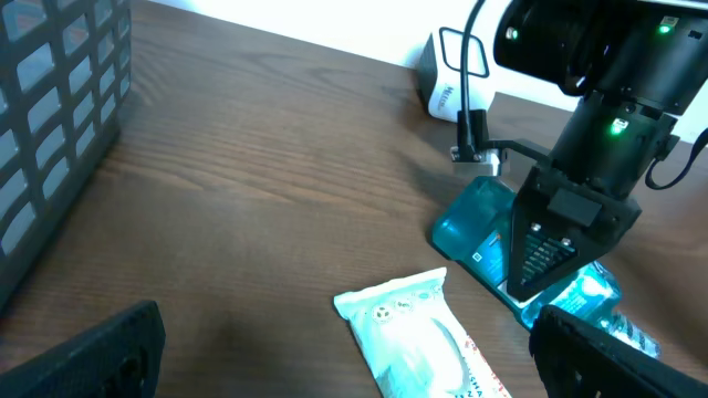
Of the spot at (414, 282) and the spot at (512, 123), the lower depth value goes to the spot at (414, 282).
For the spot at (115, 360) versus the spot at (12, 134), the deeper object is the spot at (12, 134).
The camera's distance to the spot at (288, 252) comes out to 270 mm.
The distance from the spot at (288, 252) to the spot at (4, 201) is 158 mm.
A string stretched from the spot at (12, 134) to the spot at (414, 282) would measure 228 mm.
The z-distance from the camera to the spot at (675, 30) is 201 mm.
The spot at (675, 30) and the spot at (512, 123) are 368 mm apart.
